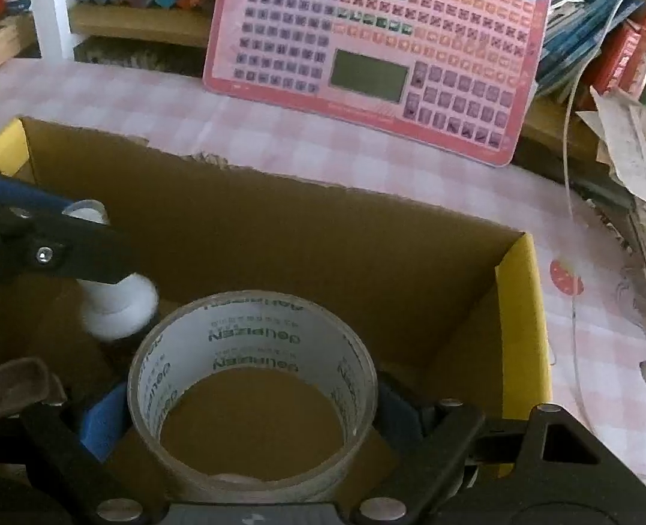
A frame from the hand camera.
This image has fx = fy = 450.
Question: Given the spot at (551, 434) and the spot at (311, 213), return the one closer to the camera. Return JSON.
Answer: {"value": "spot at (551, 434)"}

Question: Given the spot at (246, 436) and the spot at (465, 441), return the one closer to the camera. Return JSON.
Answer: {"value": "spot at (465, 441)"}

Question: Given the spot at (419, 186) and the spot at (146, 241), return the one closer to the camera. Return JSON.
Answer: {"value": "spot at (146, 241)"}

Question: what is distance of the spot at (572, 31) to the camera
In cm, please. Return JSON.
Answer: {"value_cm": 39.5}

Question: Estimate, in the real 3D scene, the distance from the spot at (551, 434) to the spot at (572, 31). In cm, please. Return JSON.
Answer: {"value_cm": 48.8}

